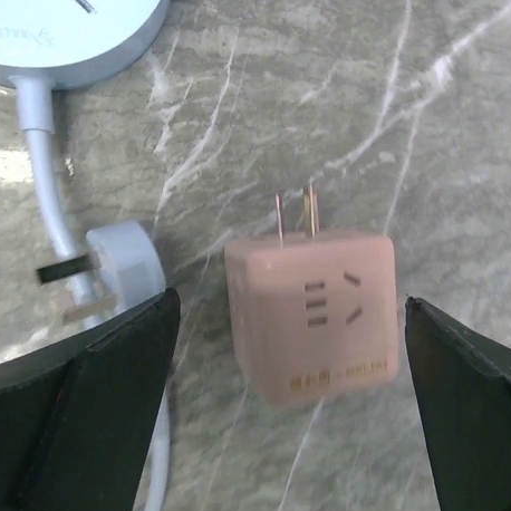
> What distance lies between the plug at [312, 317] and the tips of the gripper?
9 millimetres
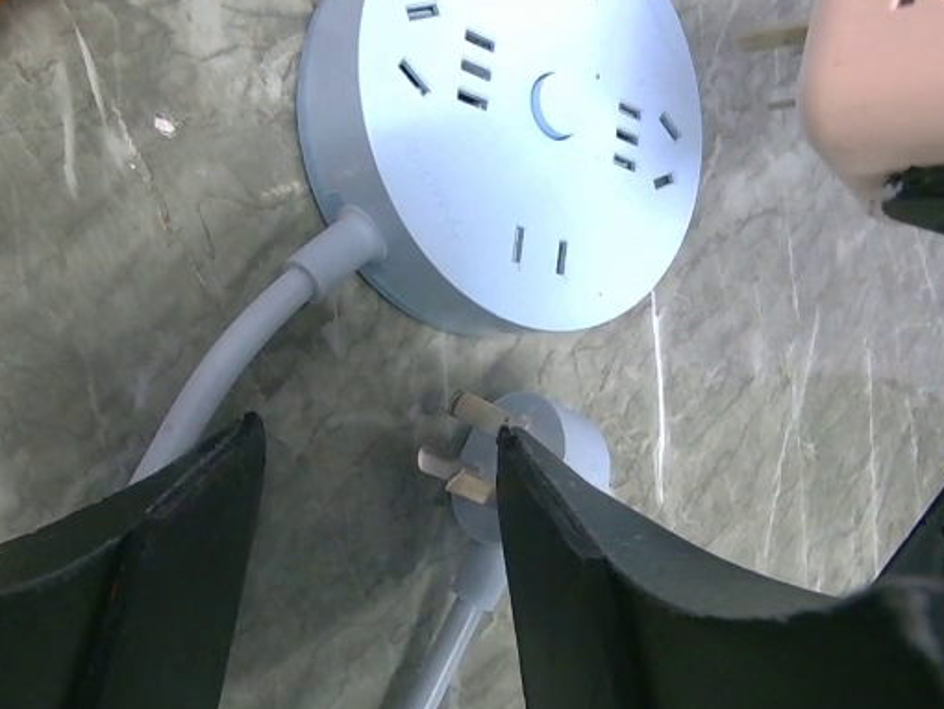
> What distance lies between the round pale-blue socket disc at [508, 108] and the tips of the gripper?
74 millimetres
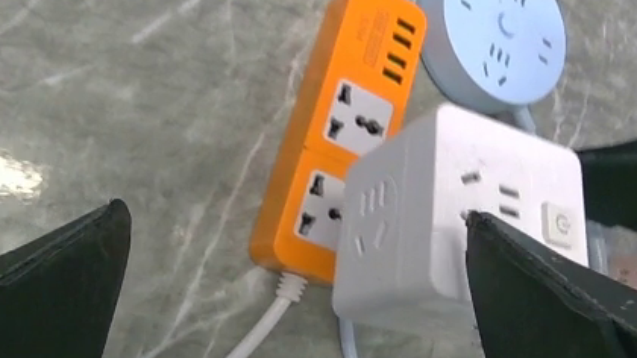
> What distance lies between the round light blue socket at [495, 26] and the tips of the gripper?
250 millimetres
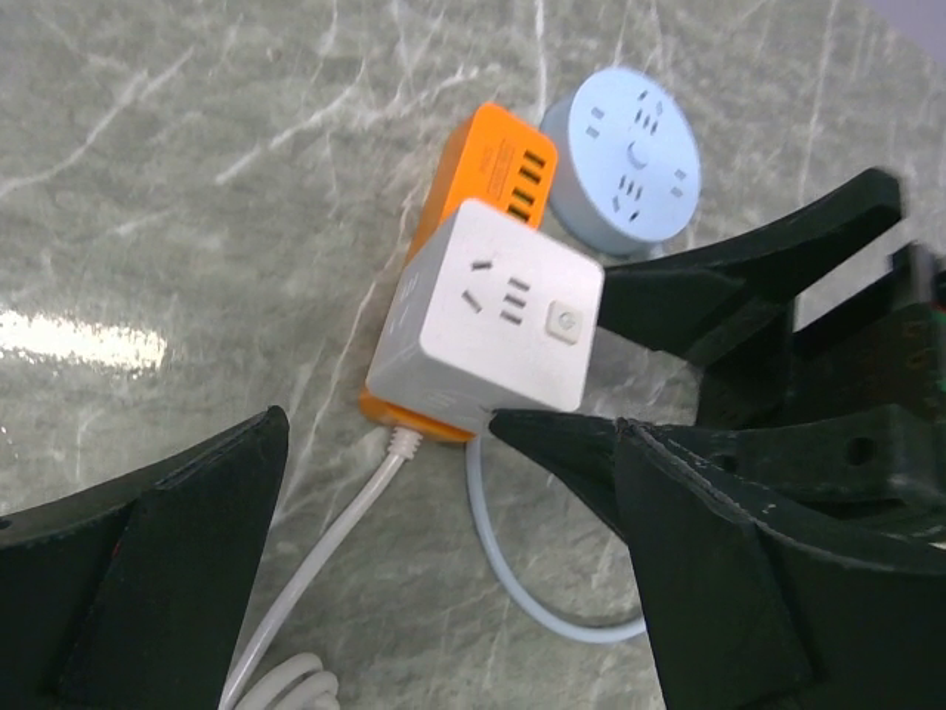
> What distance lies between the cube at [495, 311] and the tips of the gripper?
51 millimetres
